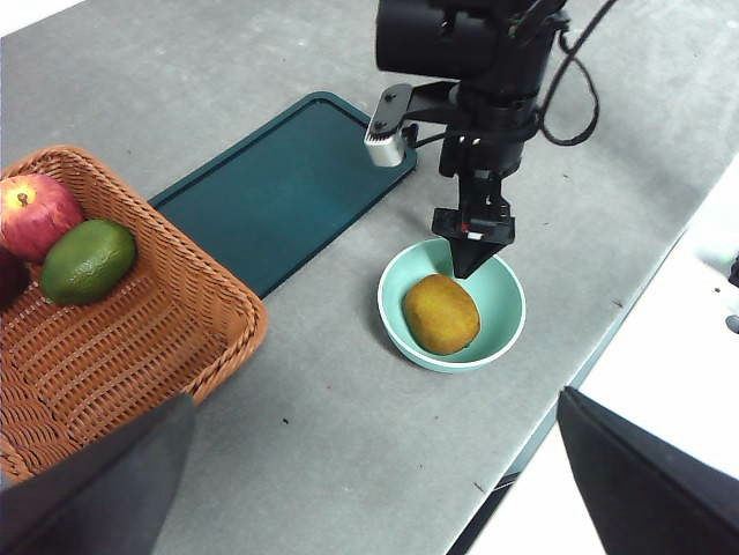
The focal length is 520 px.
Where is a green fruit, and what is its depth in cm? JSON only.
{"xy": [94, 254], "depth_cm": 43.0}
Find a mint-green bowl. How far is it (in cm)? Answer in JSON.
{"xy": [493, 286], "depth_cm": 46.8}
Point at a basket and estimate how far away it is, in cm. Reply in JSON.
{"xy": [83, 369], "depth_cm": 43.0}
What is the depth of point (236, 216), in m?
0.527
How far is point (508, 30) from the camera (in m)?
0.318
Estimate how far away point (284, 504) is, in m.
0.390
